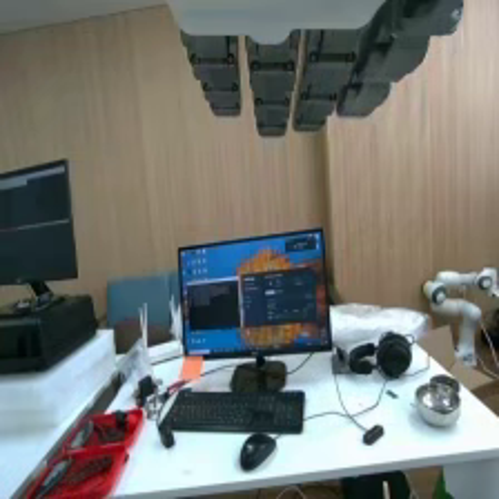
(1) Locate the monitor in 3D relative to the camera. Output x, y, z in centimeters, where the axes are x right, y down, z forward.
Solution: 3.2, 14.0, 111.0
